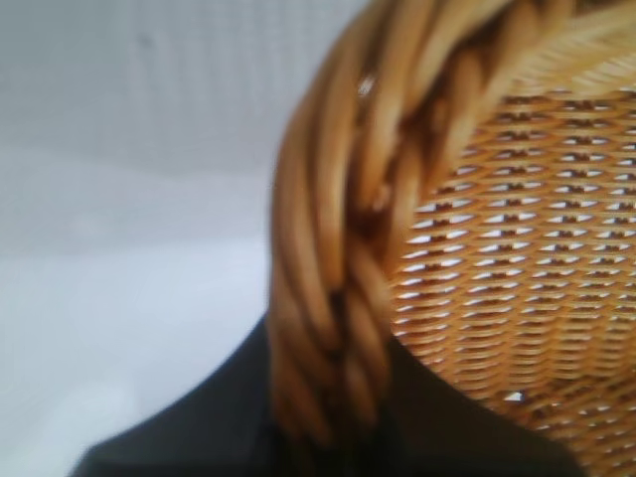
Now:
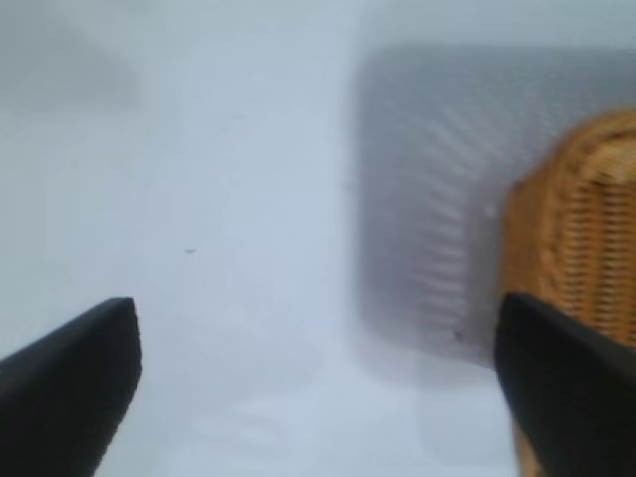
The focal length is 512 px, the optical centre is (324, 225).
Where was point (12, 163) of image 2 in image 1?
out of view
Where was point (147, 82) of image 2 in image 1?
out of view
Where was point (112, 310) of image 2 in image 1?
on the gripper
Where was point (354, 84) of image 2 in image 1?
out of view
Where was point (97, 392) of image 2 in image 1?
on the gripper
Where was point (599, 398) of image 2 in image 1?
on the gripper
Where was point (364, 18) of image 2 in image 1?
out of view
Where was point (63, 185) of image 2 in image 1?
out of view
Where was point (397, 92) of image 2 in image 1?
out of view
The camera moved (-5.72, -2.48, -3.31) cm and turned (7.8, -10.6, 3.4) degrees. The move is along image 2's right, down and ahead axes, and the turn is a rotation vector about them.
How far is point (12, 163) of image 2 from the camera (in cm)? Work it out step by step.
Same point in image 1: out of view, so can't triangulate
Depth by eye ≈ 27.1 cm
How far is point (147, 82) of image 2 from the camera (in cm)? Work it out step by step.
Same point in image 1: out of view, so can't triangulate
Depth by eye ≈ 27.1 cm
